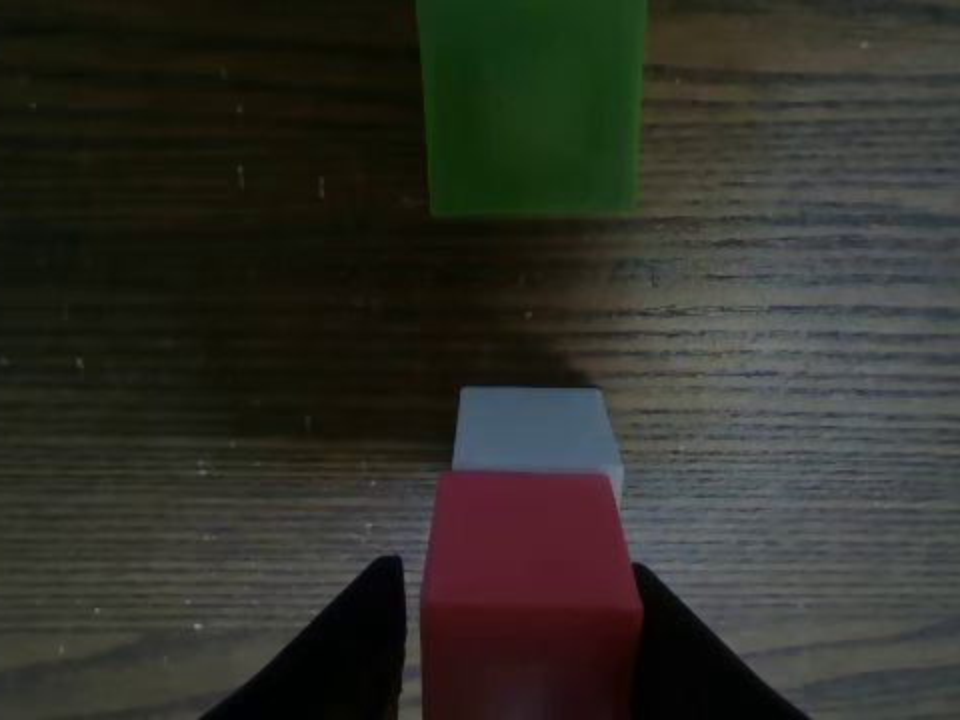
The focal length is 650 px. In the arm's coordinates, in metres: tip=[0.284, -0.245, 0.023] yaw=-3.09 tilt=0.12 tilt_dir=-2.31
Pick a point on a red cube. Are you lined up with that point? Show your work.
Red cube: at (531, 571)
Spot straight below the gripper: (503, 601)
Gap right in the picture ≈ 0.004 m
Gap up in the picture ≈ 0.016 m
Picture right, in the arm's axes = (cos(yaw), sin(yaw)) = (cos(-3.09), sin(-3.09)) = (-0.999, -0.052)
Picture up, in the arm's axes = (-sin(yaw), cos(yaw)) = (0.052, -0.999)
Move = gap right × picture right + gap up × picture up = 0.004 × (-0.999, -0.052) + 0.016 × (0.052, -0.999) = (-0.003, -0.016) m
Goal = tip + move = (0.284, -0.245) + (-0.003, -0.016) = (0.281, -0.261) m
Length of the move = √((-0.003)² + (-0.016)²) = 0.016 m
Lined up (within 0.02 m)? 0.016 < 0.02, so yes
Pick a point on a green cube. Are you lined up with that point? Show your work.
Green cube: at (533, 101)
Spot straight below the gripper: (503, 601)
Gap right in the picture ≈ 0.005 m
Gap up in the picture ≈ 0.069 m
Picture right, in the arm's axes = (cos(yaw), sin(yaw)) = (cos(-3.09), sin(-3.09)) = (-0.999, -0.052)
Picture up, in the arm's axes = (-sin(yaw), cos(yaw)) = (0.052, -0.999)
Move = gap right × picture right + gap up × picture up = 0.005 × (-0.999, -0.052) + 0.069 × (0.052, -0.999) = (-0.001, -0.069) m
Goal = tip + move = (0.284, -0.245) + (-0.001, -0.069) = (0.283, -0.314) m
Length of the move = √((-0.001)² + (-0.069)²) = 0.069 m
Lined up (within 0.02 m)? 0.069 ≥ 0.02, so no
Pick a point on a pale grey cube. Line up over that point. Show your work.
Pale grey cube: at (537, 435)
Spot straight below the gripper: (503, 601)
Gap right in the picture ≈ 0.006 m
Gap up in the picture ≈ 0.019 m
Picture right, in the arm's axes = (cos(yaw), sin(yaw)) = (cos(-3.09), sin(-3.09)) = (-0.999, -0.052)
Picture up, in the arm's axes = (-sin(yaw), cos(yaw)) = (0.052, -0.999)
Move = gap right × picture right + gap up × picture up = 0.006 × (-0.999, -0.052) + 0.019 × (0.052, -0.999) = (-0.005, -0.019) m
Goal = tip + move = (0.284, -0.245) + (-0.005, -0.019) = (0.279, -0.264) m
Length of the move = √((-0.005)² + (-0.019)²) = 0.01965 m
Lined up to begin with (within 0.02 m)? 0.01965 < 0.02, so yes
